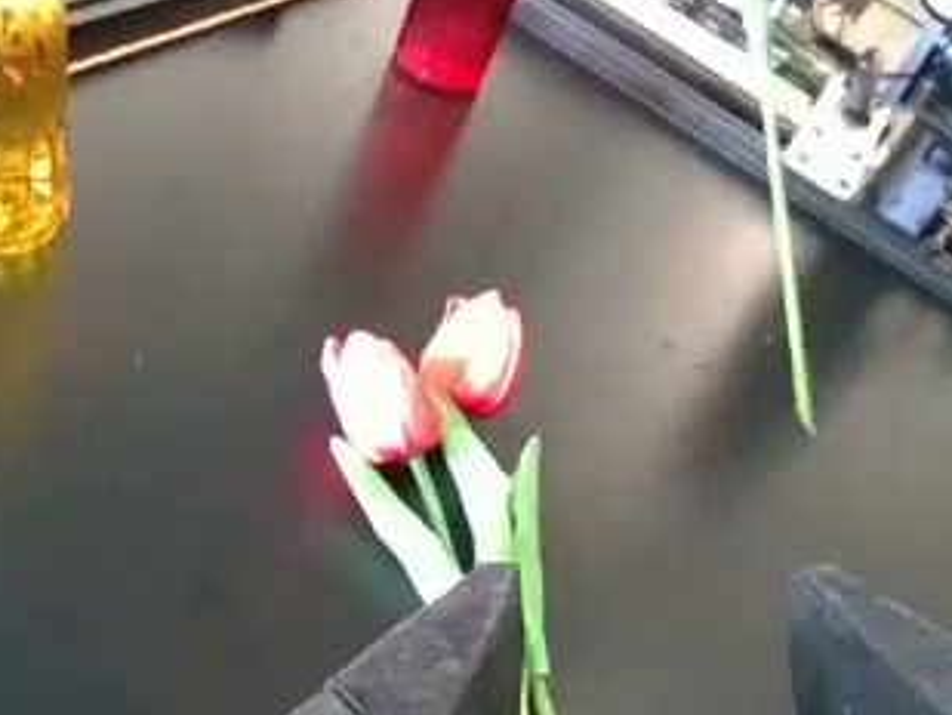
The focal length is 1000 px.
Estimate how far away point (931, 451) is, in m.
0.502
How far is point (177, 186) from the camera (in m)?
0.403
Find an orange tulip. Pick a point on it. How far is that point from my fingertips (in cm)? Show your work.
Where the fingertips would meet: pixel (669, 617), depth ≈ 11.0 cm
Orange tulip: pixel (389, 408), depth ≈ 33.2 cm
Ahead = object depth − fingertip depth = 33.2 − 11.0 = 22.2 cm
Right of the fingertips ≈ -7.2 cm
Down from the fingertips ≈ -3.1 cm
Distance = √(ahead² + right² + down²) = √(22.2² + (-7.2)² + (-3.1)²) = 23.5 cm
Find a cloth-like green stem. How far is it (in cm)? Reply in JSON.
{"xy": [423, 476], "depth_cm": 34.4}
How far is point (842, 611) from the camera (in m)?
0.090
